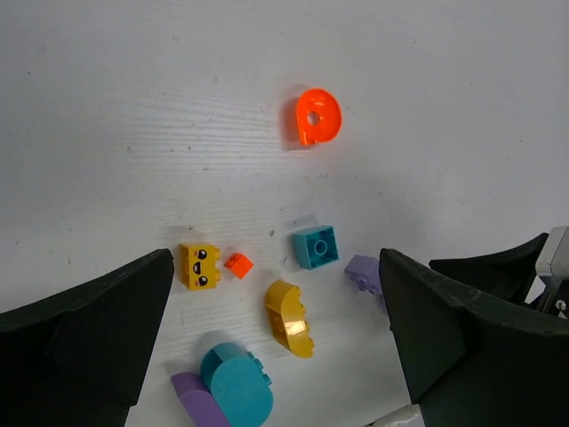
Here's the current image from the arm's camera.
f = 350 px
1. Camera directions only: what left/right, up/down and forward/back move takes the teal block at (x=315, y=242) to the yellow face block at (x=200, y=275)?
left by 8.5 centimetres / down by 2.0 centimetres / back by 5.4 centimetres
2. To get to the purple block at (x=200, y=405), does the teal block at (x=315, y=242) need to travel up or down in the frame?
down
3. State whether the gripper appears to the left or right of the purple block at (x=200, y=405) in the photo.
right
